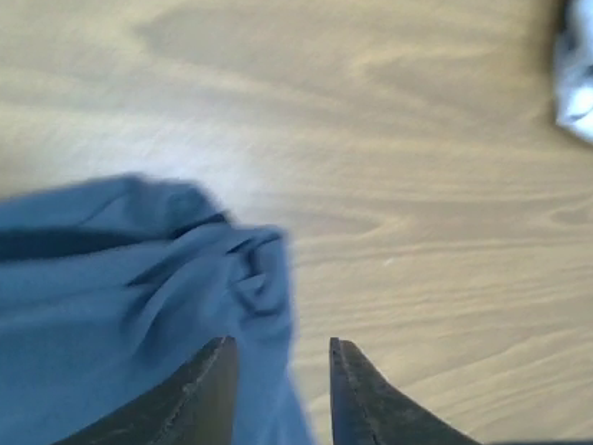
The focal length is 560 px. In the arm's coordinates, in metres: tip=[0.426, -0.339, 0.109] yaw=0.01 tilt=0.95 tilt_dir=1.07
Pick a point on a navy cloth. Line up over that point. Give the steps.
Navy cloth: pixel (5, 323)
Where the gripper would land: (171, 313)
Gap right in the image ≈ -0.058 m
Gap up in the image ≈ 0.003 m
Image right, in the arm's axes = (cos(yaw), sin(yaw)) = (cos(0.01), sin(0.01)) = (1.000, 0.010)
Image up, in the arm's axes = (-sin(yaw), cos(yaw)) = (-0.010, 1.000)
Move = gap right × image right + gap up × image up = -0.058 × (1.000, 0.010) + 0.003 × (-0.010, 1.000) = (-0.058, 0.002) m
Goal = tip + move = (0.426, -0.339) + (-0.058, 0.002) = (0.368, -0.337) m
Length of the move = √((-0.058)² + 0.002²) = 0.058 m
Lined up to begin with (within 0.02 m)? 0.058 ≥ 0.02, so no
